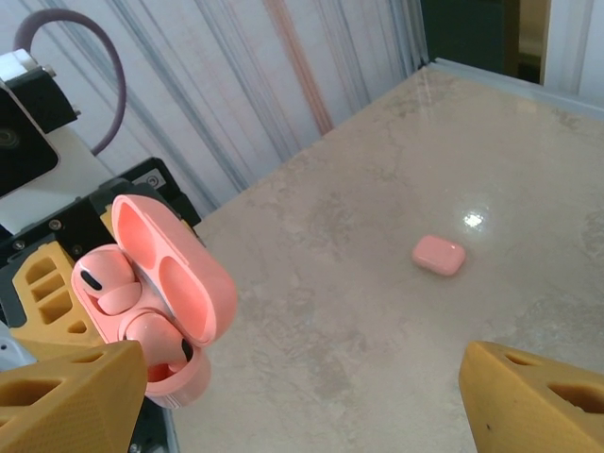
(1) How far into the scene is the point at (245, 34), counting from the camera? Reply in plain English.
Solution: The point at (245, 34) is at a depth of 651mm.
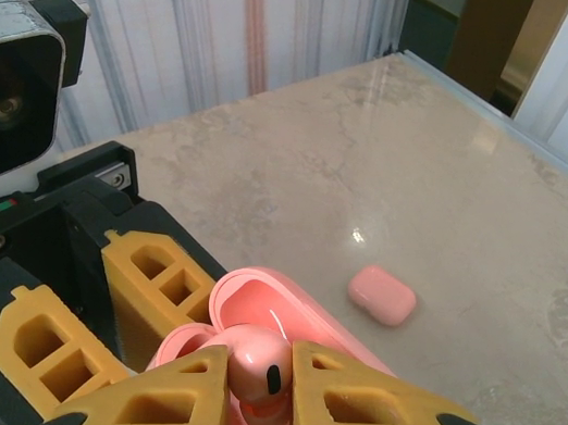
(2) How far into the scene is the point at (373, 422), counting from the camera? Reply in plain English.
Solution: The point at (373, 422) is at a depth of 74mm.
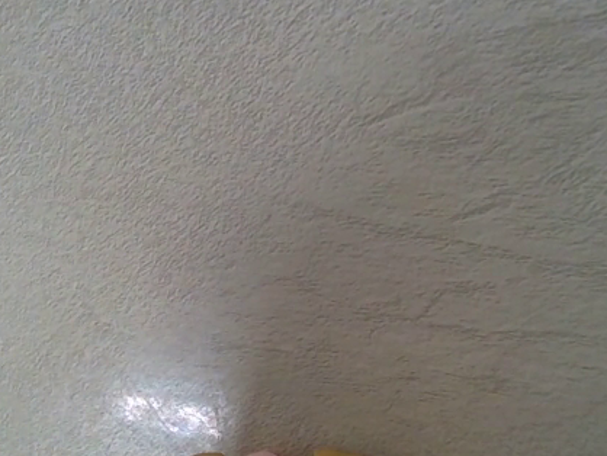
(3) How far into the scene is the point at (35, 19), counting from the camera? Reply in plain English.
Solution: The point at (35, 19) is at a depth of 89mm.
